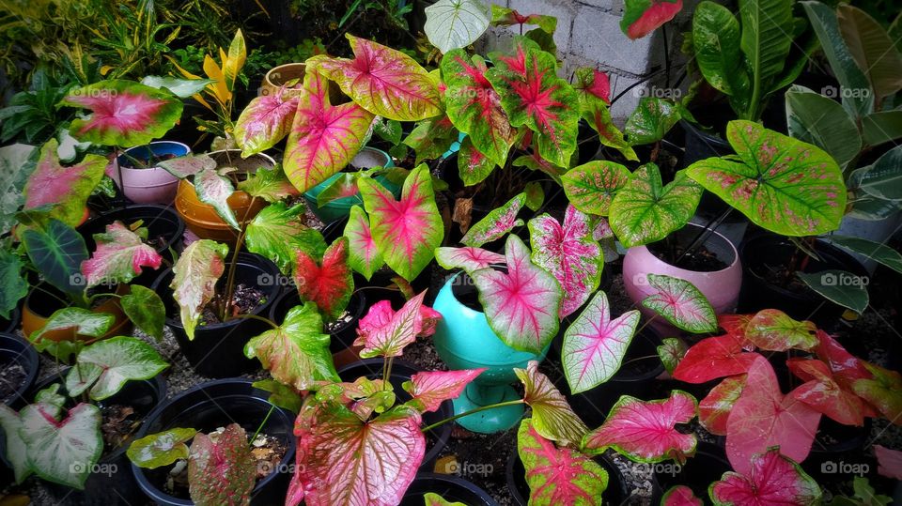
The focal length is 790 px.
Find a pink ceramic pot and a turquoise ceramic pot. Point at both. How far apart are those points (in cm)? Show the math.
Pink ceramic pot: at (703, 281), depth ~ 152.0 cm
Turquoise ceramic pot: at (475, 354), depth ~ 141.0 cm
Difference across the image ~ 45.8 cm
Depth difference = 152.0 - 141.0 = 11.0 cm
Straight-line distance = sqrt(difference across the image**2 + depth difference**2) = sqrt(45.8**2 + 11.0**2) = 47.1 cm
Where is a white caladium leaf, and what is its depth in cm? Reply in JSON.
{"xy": [596, 345], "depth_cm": 129.6}
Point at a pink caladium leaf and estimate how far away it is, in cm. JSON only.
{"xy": [382, 81], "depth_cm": 150.2}
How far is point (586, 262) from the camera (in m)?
1.391
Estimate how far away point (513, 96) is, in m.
1.484
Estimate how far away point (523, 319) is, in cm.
127.0
